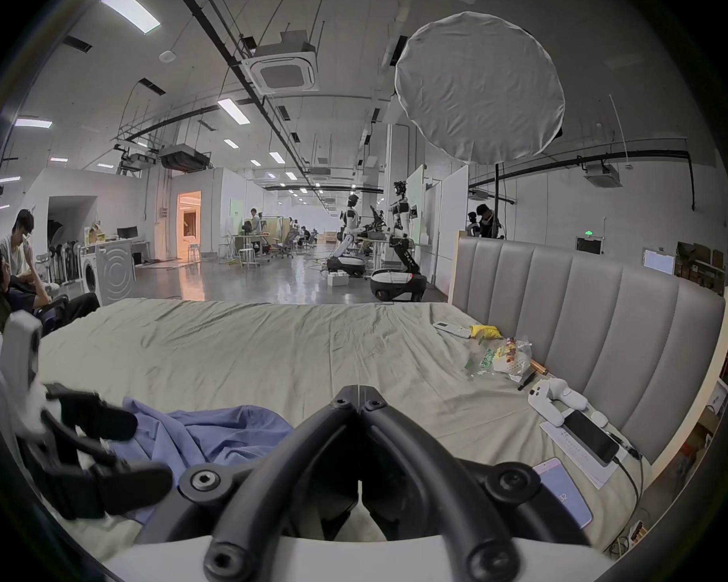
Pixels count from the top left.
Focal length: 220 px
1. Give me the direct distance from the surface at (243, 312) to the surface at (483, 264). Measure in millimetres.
1012
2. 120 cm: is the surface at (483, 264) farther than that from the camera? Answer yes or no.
no
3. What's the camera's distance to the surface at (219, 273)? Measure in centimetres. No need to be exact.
424
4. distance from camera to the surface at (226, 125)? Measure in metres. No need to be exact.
4.71
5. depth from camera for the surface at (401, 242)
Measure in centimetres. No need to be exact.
267
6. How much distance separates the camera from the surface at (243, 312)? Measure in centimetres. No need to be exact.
85
